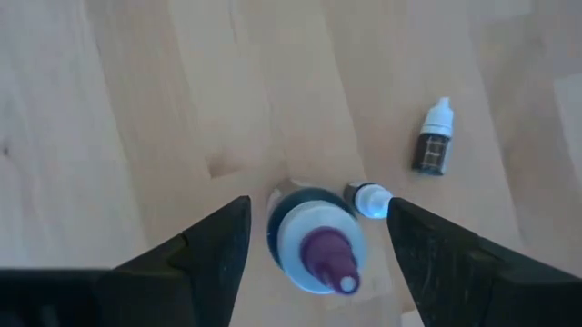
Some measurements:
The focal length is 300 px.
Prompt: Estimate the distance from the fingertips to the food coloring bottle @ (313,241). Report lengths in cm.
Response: approximately 1.8 cm

